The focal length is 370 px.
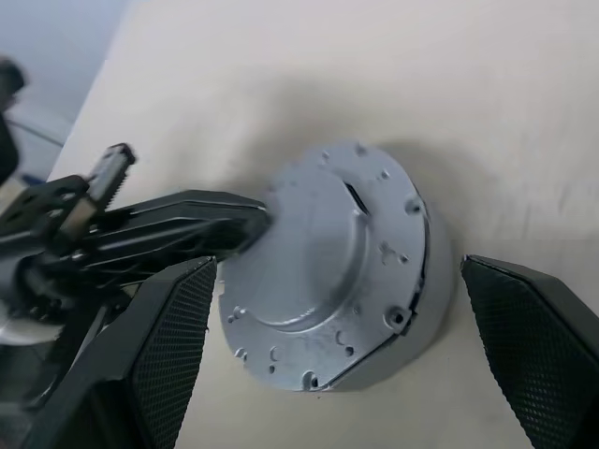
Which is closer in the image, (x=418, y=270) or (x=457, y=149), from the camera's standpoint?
(x=418, y=270)

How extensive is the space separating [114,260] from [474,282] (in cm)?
12.7

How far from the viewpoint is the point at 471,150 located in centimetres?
14.4

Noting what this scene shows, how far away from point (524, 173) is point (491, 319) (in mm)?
70

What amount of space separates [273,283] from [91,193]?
89 millimetres

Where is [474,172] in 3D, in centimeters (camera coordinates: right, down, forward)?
(6.8, -2.0, 14.0)

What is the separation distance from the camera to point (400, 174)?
126 mm

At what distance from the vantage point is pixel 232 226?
0.142m

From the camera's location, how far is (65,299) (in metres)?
0.154

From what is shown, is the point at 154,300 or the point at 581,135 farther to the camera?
the point at 581,135

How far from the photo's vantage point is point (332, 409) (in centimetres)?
14.1

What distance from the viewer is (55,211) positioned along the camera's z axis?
14.0cm

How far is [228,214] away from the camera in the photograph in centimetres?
14.1

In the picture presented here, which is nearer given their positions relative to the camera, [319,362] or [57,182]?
[319,362]

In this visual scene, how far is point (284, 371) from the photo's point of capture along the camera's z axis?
0.129m

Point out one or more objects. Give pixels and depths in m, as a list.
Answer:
- motor housing (411,322): 0.110 m

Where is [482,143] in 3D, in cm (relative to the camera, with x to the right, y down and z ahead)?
(7.3, -3.2, 14.3)

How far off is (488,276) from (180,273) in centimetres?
7.1
